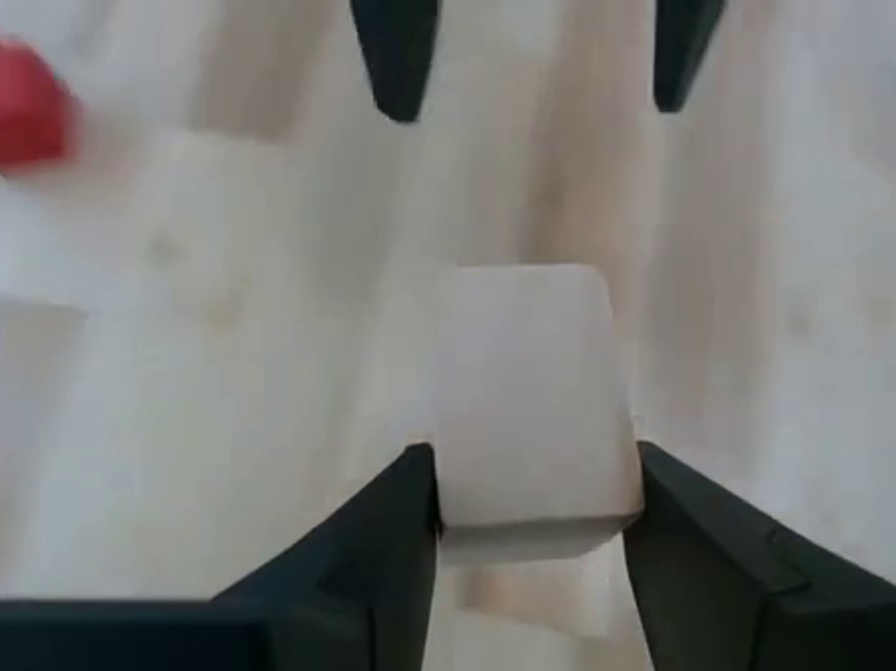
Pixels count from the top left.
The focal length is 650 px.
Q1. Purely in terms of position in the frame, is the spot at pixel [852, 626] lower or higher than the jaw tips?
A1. lower

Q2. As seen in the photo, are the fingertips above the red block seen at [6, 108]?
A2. no

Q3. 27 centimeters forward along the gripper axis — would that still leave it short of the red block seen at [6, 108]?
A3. no

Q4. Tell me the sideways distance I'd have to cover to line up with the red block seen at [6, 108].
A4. left by 160 millimeters

